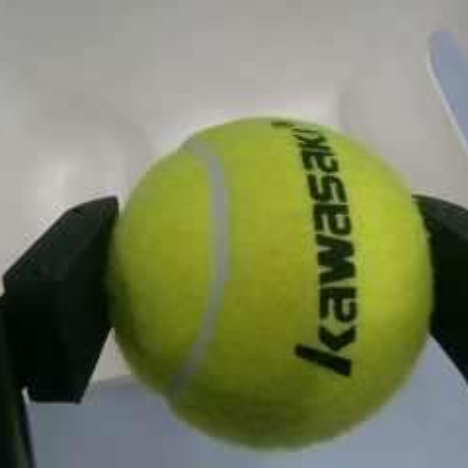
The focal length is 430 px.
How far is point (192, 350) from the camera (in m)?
0.073
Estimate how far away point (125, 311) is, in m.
0.083
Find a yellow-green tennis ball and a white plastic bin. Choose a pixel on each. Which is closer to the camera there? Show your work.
Yellow-green tennis ball: at (272, 283), depth ≈ 7.0 cm
White plastic bin: at (73, 108), depth ≈ 27.3 cm
Depths: 7.0 < 27.3
Answer: yellow-green tennis ball
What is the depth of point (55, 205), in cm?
28.8
